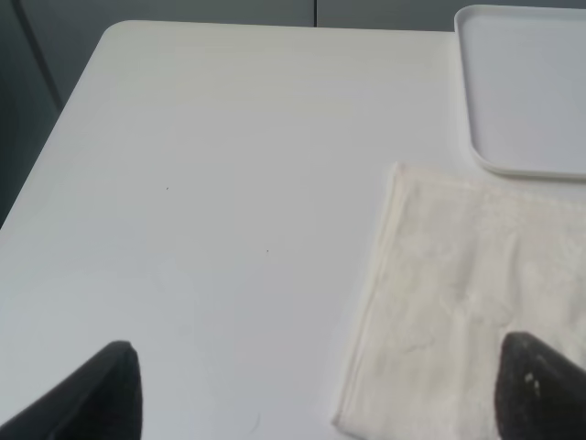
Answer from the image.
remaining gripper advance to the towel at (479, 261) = 30.0 centimeters.
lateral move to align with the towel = Right by 14.5 centimeters.
